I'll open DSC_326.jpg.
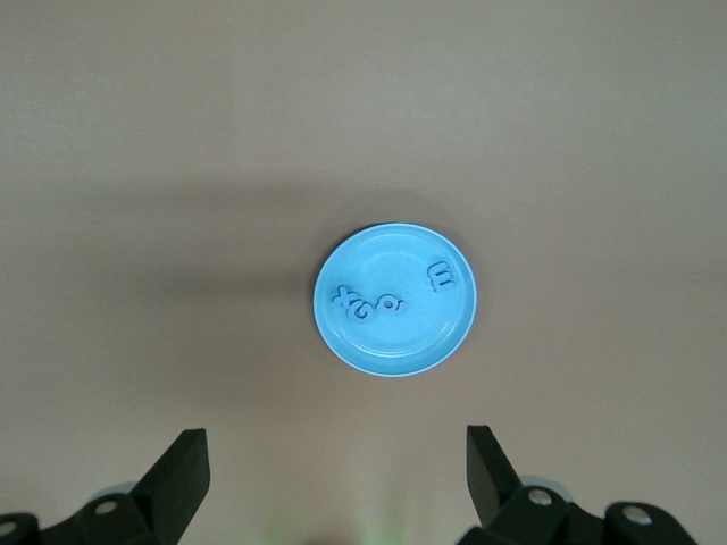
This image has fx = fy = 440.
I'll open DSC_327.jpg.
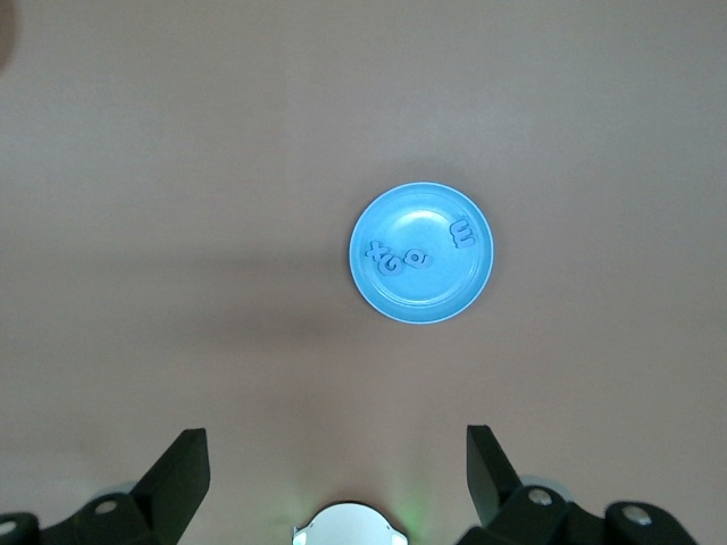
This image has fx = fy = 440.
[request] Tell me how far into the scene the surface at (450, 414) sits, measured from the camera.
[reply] 67.9 cm
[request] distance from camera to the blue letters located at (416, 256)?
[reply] 62.3 cm
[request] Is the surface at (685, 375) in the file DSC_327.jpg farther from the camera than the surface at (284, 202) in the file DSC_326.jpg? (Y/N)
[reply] Y
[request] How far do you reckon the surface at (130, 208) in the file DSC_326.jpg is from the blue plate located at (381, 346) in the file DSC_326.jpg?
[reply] 34.5 cm
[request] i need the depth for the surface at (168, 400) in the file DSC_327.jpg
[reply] 68.8 cm
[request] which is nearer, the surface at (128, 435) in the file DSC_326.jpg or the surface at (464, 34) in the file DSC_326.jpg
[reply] the surface at (464, 34) in the file DSC_326.jpg
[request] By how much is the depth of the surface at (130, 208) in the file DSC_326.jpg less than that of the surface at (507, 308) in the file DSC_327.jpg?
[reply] 12.9 cm
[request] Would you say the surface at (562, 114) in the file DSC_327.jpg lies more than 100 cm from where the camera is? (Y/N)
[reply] N
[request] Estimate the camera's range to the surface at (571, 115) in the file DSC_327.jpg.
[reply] 58.2 cm
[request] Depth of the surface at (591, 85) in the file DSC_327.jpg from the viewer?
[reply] 57.4 cm
